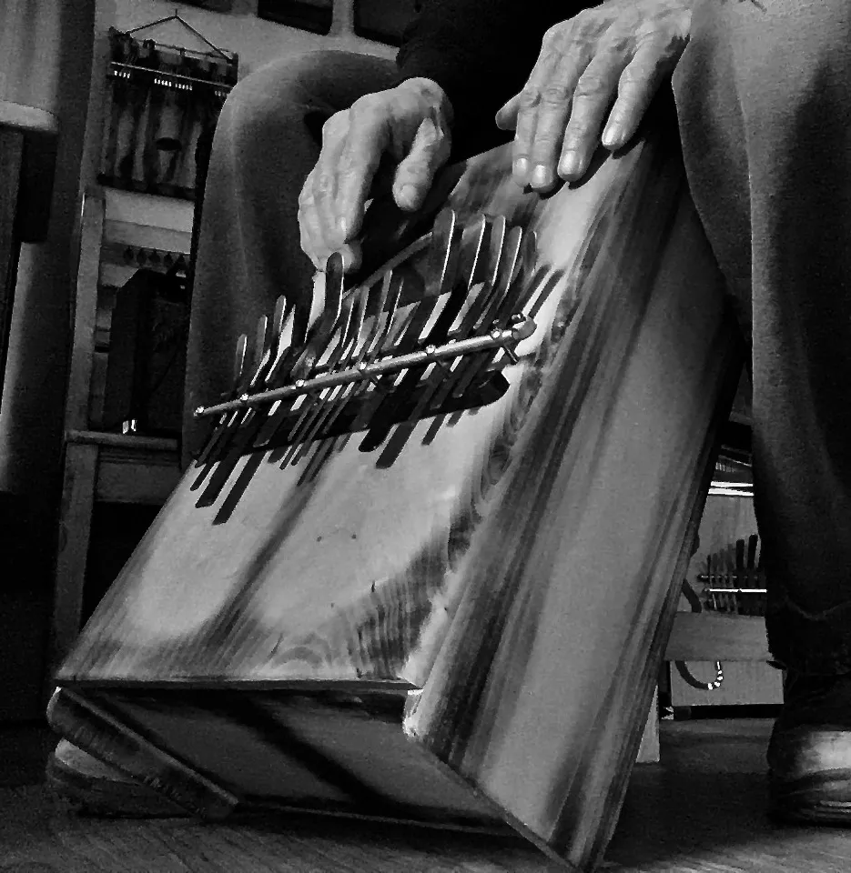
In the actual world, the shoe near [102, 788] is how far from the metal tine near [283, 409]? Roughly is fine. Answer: 329 mm
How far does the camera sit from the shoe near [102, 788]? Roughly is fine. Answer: 1112 mm
